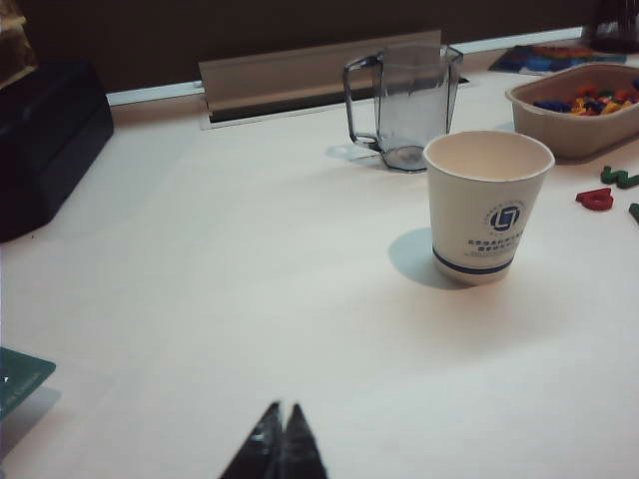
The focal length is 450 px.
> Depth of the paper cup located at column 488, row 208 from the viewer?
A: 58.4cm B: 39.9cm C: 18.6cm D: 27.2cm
D: 27.2cm
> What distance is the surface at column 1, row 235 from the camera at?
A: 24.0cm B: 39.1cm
B: 39.1cm
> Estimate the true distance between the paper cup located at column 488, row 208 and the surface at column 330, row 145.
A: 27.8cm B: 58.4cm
A: 27.8cm
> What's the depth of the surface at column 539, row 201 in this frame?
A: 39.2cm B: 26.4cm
A: 39.2cm
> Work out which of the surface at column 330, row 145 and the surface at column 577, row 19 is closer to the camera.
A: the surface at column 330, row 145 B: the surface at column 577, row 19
A: the surface at column 330, row 145
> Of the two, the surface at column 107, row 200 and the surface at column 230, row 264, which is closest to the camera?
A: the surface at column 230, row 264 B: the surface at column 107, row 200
A: the surface at column 230, row 264
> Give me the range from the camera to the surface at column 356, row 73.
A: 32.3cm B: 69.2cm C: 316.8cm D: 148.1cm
B: 69.2cm
